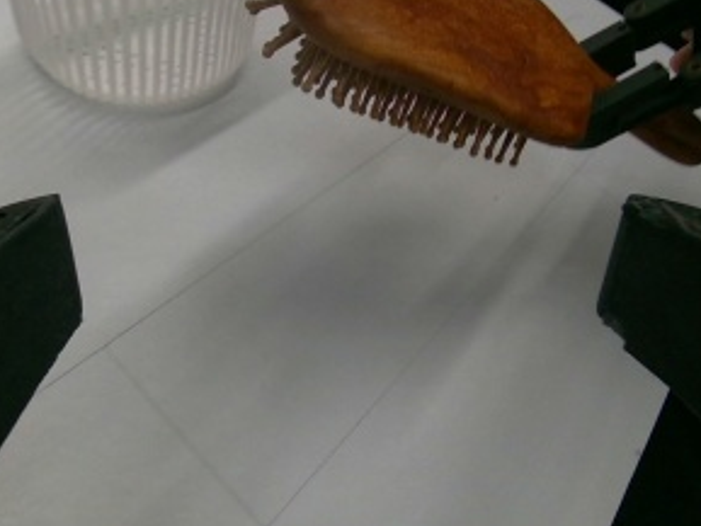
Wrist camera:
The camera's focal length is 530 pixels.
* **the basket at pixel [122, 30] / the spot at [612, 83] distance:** 205 mm
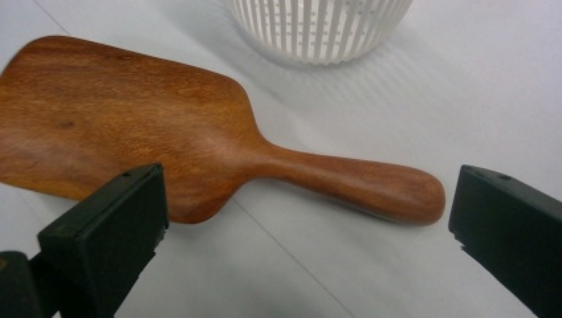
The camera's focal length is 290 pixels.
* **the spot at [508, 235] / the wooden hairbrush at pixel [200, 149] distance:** 120 mm
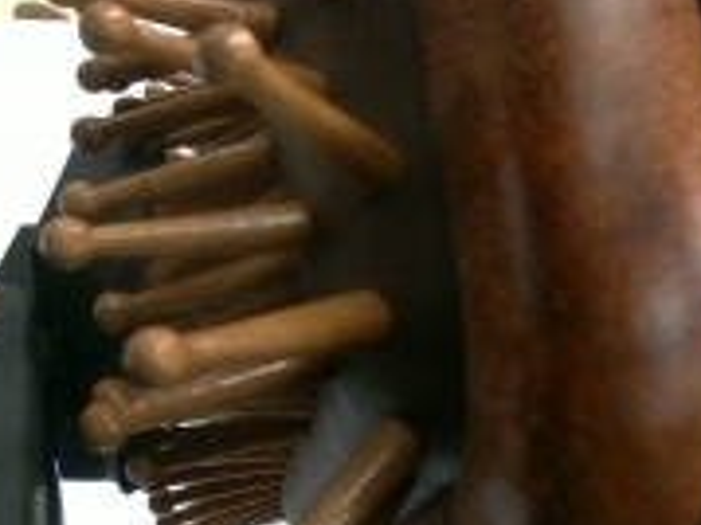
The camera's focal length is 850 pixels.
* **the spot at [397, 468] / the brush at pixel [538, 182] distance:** 29 mm
